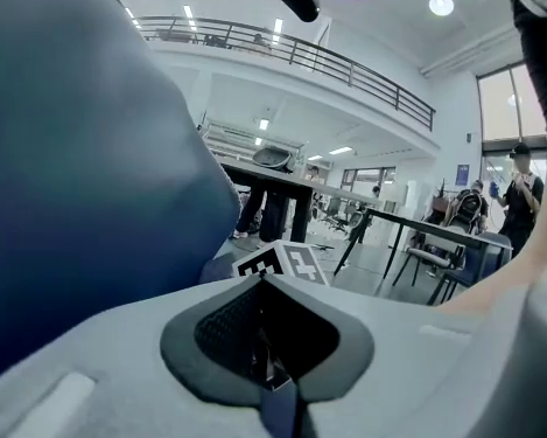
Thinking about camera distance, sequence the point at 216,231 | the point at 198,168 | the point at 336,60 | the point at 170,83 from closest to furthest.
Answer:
the point at 170,83
the point at 198,168
the point at 216,231
the point at 336,60

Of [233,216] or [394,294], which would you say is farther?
[394,294]

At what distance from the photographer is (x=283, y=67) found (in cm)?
230.2

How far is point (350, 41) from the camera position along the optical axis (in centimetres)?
267.7

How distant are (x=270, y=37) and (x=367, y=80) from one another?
2261 millimetres

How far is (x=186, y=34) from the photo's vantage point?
6.996 feet

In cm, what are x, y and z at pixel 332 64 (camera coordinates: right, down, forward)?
(125.8, -304.2, 265.0)

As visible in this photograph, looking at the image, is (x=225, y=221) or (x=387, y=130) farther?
(x=387, y=130)

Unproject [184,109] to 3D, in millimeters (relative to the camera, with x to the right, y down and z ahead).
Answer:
(-132, -160, 212)

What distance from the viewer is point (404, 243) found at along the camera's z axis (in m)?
3.599

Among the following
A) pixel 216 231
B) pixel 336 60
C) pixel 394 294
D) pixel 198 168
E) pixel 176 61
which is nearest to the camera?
pixel 198 168

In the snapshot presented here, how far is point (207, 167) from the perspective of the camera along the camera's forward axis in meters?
0.271

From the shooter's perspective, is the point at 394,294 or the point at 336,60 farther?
the point at 336,60

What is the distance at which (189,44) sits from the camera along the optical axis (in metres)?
1.975

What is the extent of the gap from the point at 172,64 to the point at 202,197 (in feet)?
11.910

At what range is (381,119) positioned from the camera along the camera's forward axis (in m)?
2.851

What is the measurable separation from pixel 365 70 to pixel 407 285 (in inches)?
158.21

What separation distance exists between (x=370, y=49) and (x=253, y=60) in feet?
10.150

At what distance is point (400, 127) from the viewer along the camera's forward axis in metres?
2.959

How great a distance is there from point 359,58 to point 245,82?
9.234 feet

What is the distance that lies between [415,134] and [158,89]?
186.24 inches

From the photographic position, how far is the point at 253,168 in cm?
42.2

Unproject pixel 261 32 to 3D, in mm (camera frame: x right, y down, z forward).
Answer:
(-183, -3546, 2252)
